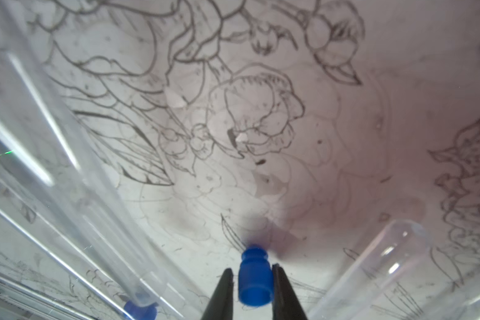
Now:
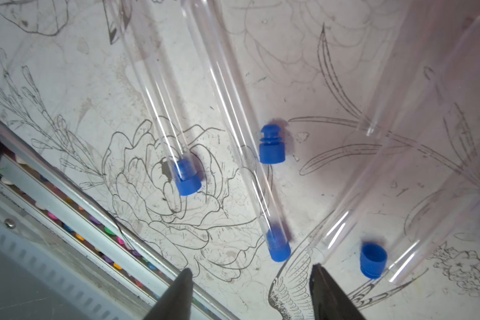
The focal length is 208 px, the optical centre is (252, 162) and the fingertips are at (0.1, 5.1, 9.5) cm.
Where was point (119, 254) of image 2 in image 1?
out of view
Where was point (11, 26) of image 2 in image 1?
out of view
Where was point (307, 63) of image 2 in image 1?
[217, 241]
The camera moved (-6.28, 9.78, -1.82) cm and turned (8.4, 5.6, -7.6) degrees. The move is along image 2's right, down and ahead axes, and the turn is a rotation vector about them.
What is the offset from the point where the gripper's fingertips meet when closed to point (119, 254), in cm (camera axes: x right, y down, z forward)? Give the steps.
Match in image 1: out of view, so can't triangulate
Depth ≈ 19.0 cm
Right of the camera ≈ -12.2 cm
Down from the camera ≈ 7.8 cm
Offset = (right, down, depth) - fingertips = (-12.2, 7.8, 19.0) - (0.1, 5.1, 9.5) = (-12.3, 2.7, 9.5) cm
Between the fingers? no
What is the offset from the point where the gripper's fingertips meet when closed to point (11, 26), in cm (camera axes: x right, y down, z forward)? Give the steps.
Match in image 1: out of view, so can't triangulate
Depth ≈ 12.9 cm
Right of the camera ≈ -15.0 cm
Down from the camera ≈ -7.9 cm
Offset = (right, down, depth) - fingertips = (-15.0, -7.9, 12.9) - (0.1, 5.1, 9.5) = (-15.1, -13.0, 3.4) cm
Between the fingers? no
